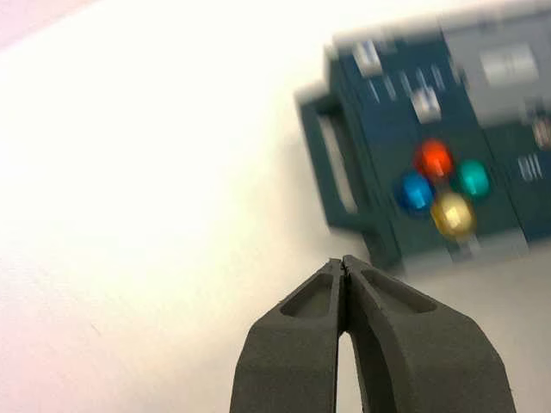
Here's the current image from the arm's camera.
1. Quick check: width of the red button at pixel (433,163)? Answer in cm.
around 3.2 centimeters
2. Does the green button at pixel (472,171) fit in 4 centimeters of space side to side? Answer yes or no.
yes
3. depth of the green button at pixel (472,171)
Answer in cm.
around 29.8 centimeters
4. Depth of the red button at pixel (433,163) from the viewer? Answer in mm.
around 299 millimeters
